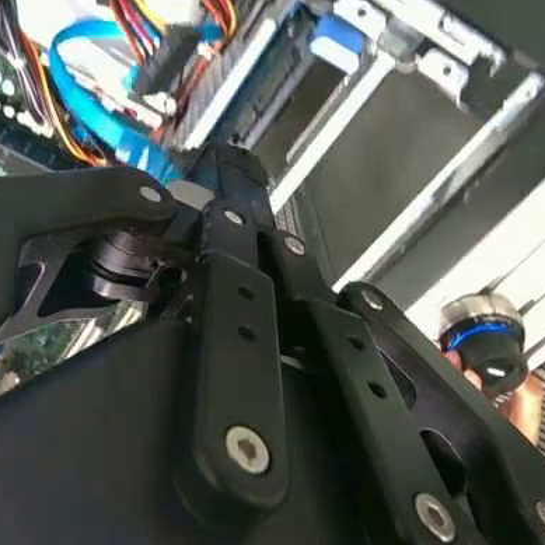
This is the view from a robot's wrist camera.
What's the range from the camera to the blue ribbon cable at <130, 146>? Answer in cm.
16.9 cm.
